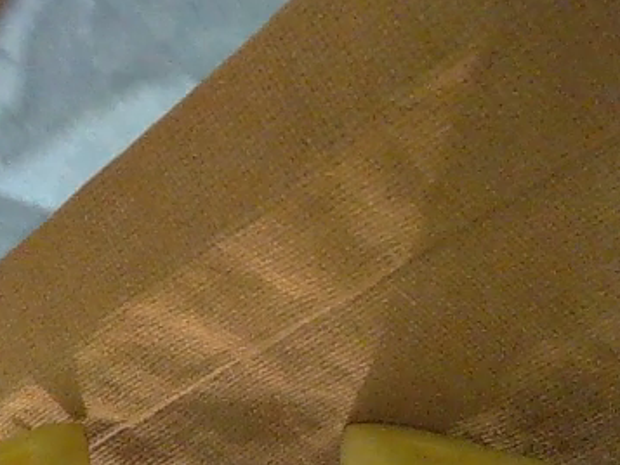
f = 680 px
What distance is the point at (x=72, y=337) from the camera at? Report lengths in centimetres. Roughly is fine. Roughly 9 centimetres from the viewpoint.
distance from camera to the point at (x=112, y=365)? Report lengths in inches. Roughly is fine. It's roughly 4 inches from the lens.
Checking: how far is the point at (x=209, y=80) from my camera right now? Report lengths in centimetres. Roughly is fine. Its depth is about 7 centimetres.
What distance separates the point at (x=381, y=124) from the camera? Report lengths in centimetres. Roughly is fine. About 7 centimetres from the camera.
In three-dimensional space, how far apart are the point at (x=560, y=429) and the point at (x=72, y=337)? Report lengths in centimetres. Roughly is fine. My estimate is 6 centimetres.
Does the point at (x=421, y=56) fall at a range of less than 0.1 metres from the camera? yes
